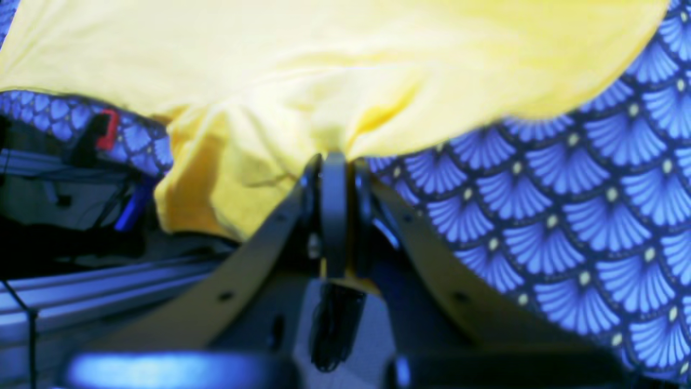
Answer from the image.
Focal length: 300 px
depth to point 659,347 (cm): 12.5
dist point 400,223 to point 564,316 (cm): 11.6
distance between point 471,156 and point 433,176 (cm): 2.2
more distant: point 433,176 or point 396,279: point 433,176
